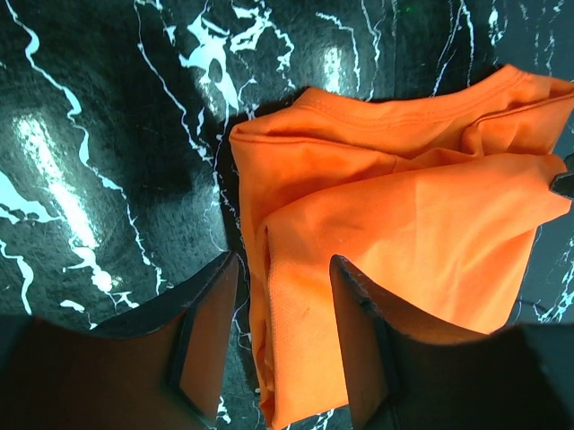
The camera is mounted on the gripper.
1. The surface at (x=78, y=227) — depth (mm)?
I'd estimate 159 millimeters.
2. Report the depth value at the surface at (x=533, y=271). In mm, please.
I'd say 353 millimeters.
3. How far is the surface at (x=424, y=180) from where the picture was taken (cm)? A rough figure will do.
Around 19 centimeters.
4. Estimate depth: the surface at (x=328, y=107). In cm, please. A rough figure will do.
Maybe 17 centimeters.
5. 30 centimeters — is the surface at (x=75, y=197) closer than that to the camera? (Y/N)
Y
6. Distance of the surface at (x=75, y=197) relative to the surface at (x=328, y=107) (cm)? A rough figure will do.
Straight line: 12 centimeters.
